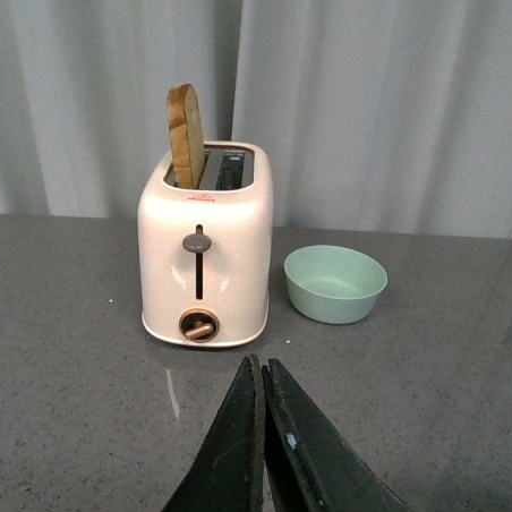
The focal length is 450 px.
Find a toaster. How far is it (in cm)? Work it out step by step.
Location: (206, 235)
Edge pixels: (139, 244), (270, 244)
Span in pixels = 270 − 139 = 131 px
Actual span ≈ 12.1 cm
Distance = focal length × actual span / span in pixels = 450 × 12.1 / 131 = 41.6 cm
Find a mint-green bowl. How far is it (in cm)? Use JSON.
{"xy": [336, 283], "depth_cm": 58.7}
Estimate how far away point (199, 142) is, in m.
0.502
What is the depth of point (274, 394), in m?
0.084
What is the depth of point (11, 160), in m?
0.723
